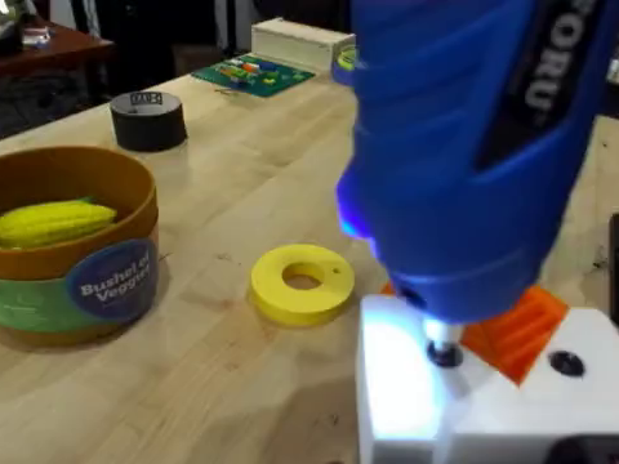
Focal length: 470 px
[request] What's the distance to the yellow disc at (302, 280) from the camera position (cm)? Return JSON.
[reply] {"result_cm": 41.9}
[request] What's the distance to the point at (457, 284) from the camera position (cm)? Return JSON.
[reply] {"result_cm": 9.4}
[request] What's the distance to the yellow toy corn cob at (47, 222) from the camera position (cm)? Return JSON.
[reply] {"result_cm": 35.4}
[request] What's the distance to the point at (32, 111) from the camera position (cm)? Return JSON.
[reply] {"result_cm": 285.9}
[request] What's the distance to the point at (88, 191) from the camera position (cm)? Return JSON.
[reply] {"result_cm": 40.8}
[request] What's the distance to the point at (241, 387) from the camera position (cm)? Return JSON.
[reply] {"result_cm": 32.8}
